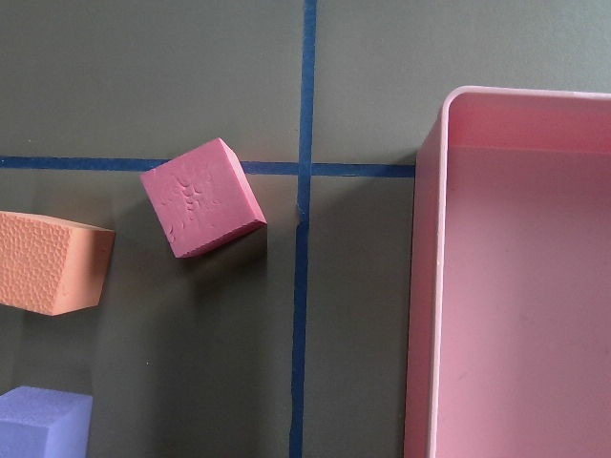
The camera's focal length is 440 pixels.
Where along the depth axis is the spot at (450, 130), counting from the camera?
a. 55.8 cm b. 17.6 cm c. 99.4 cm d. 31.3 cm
d
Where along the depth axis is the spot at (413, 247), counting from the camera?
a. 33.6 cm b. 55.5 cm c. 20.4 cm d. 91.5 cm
a
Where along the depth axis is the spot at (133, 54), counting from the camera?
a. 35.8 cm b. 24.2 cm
a
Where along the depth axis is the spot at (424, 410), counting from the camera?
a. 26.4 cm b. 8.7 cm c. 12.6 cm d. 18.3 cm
a
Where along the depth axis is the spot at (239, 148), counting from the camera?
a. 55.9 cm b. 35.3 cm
b
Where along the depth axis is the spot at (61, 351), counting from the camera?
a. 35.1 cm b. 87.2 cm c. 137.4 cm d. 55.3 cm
a
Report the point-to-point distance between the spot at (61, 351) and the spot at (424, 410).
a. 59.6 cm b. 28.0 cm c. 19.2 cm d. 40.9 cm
b
